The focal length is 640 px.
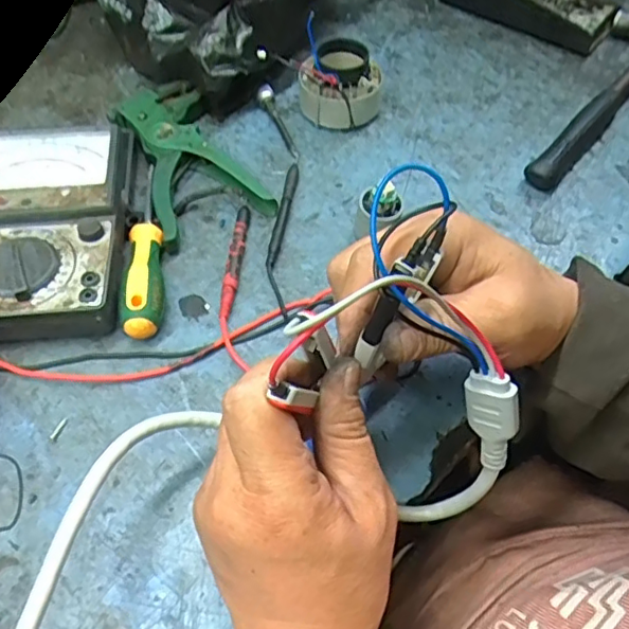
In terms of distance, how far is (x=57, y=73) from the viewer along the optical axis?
1.931 ft

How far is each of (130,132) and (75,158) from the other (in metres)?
0.063

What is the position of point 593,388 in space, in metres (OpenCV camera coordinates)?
(0.141, 0.037, 0.324)

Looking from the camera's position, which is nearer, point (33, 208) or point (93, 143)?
point (33, 208)

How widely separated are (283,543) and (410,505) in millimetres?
127

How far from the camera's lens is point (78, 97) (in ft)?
1.851

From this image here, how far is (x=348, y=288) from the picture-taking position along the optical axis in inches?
11.83

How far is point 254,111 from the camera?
547mm

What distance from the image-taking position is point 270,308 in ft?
1.413

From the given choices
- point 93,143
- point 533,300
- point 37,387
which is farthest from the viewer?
point 93,143

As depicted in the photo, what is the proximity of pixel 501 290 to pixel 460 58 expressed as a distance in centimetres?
37.8

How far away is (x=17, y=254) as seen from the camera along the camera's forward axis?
0.398m

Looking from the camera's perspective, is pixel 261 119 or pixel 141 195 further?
pixel 261 119

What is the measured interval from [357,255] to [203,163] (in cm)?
24.5

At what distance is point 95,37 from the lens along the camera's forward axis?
24.37 inches

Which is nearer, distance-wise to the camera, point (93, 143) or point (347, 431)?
point (347, 431)

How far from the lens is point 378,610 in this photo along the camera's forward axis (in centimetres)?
26.9

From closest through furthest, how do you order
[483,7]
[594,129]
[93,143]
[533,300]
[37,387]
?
[533,300]
[37,387]
[93,143]
[594,129]
[483,7]

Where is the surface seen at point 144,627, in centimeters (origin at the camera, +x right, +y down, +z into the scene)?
(-8.5, 15.6, 32.0)

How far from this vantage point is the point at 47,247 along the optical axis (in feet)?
1.339

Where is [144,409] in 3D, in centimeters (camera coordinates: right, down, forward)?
(-10.3, 5.7, 38.9)

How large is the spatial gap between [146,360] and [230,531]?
183mm

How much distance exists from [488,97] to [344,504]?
1.403 ft
